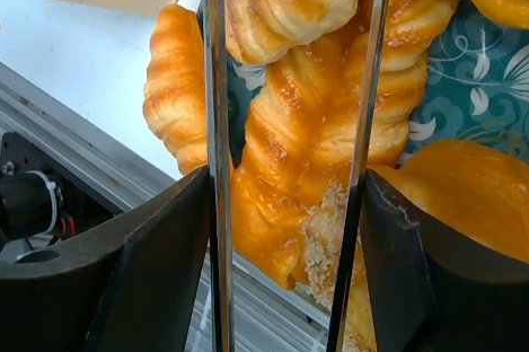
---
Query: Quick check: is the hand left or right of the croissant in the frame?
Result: Right
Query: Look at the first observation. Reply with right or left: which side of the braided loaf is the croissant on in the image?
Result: Left
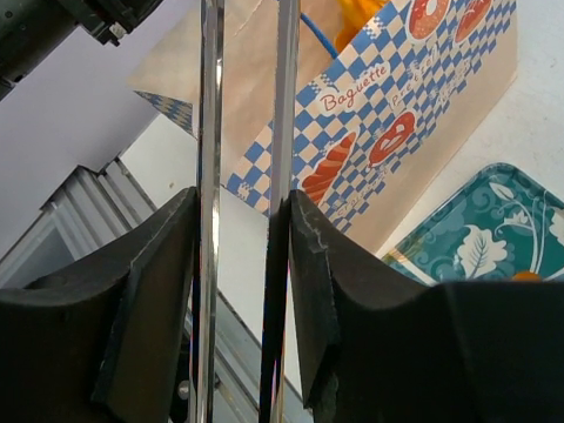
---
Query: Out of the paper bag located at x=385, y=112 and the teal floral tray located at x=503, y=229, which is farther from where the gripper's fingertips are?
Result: The teal floral tray
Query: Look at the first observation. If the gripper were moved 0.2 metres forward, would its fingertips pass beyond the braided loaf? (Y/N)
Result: Y
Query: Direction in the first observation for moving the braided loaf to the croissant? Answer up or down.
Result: Up
